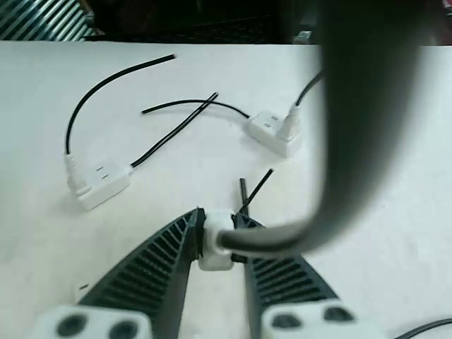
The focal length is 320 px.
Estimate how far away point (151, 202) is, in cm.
29.0
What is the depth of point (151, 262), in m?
0.098
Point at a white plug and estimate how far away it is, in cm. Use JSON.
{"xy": [278, 134], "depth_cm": 30.2}
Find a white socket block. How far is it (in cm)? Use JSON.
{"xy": [215, 259], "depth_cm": 12.6}
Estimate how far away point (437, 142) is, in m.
0.306
